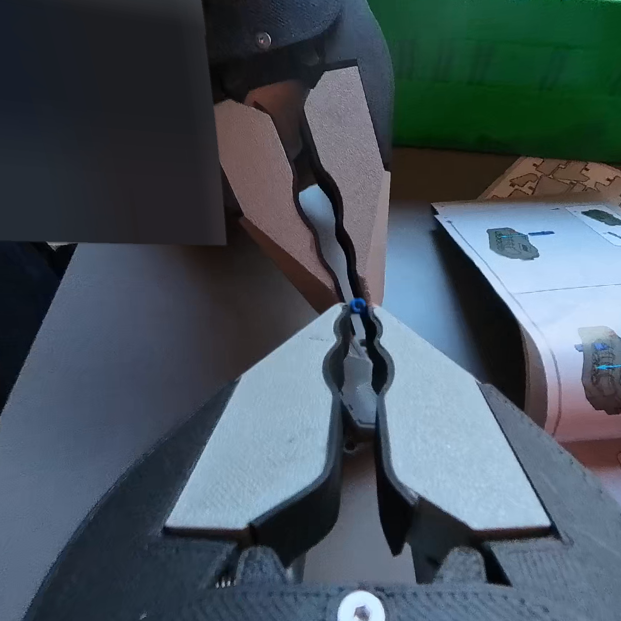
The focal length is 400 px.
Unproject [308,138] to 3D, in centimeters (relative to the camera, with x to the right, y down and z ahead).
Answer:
(0.1, -6.5, 16.0)

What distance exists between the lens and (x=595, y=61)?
0.234 m

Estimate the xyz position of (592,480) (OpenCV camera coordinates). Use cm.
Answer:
(5.2, 3.1, 6.4)

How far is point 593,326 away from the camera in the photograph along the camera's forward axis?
0.162 metres

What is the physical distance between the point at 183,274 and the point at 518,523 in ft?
0.747

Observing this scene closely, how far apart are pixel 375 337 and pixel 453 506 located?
0.059 meters

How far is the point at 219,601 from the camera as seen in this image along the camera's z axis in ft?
0.163

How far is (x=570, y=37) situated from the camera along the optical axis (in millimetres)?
227

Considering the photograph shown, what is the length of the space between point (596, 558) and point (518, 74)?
0.286 m

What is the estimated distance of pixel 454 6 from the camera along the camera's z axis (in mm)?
228

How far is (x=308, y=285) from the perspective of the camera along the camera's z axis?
162 mm

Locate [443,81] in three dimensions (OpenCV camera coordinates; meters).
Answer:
(0.089, -0.147, 0.264)

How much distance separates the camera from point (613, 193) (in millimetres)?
273

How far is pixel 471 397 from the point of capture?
0.086 m

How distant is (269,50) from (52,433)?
191mm

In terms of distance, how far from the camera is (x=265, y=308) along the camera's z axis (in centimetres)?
23.3
